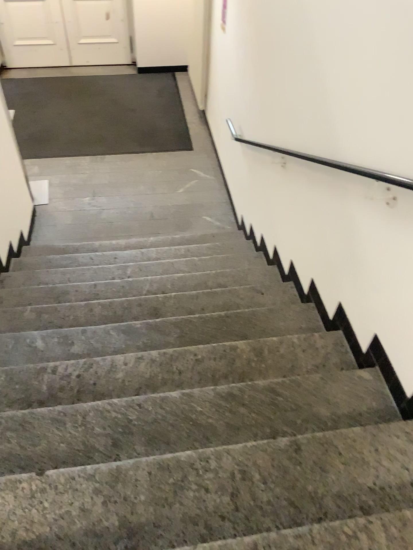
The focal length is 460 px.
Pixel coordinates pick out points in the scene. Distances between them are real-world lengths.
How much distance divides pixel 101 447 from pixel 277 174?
76.0 inches

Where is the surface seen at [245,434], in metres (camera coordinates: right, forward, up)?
(0.14, 1.64, -0.59)

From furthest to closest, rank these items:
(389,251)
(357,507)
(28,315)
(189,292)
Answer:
(189,292), (28,315), (389,251), (357,507)

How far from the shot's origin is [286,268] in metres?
2.86

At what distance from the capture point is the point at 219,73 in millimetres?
4387

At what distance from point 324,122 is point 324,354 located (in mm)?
1072

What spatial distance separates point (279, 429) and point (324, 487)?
0.96 feet

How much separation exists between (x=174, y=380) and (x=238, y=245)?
201cm

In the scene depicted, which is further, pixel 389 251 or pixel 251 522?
pixel 389 251

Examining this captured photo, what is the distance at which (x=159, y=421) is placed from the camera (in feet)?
5.55

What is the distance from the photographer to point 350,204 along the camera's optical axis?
1957 millimetres

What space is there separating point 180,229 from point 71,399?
2.53 meters

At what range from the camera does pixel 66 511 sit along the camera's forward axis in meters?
1.33

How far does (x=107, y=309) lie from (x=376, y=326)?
150 centimetres

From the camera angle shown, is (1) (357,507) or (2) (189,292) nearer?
(1) (357,507)

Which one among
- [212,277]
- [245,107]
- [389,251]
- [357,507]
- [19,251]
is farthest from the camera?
[19,251]

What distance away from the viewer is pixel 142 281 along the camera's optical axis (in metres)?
3.07

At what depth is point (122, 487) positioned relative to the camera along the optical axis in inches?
54.3

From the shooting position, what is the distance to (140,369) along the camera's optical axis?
80.5 inches

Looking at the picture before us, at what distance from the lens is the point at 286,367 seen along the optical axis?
202cm

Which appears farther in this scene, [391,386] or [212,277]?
[212,277]

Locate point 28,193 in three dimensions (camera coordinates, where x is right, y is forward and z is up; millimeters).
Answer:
(-1662, 4266, 711)

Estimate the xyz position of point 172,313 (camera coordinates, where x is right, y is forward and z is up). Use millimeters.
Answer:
(-191, 2592, -253)
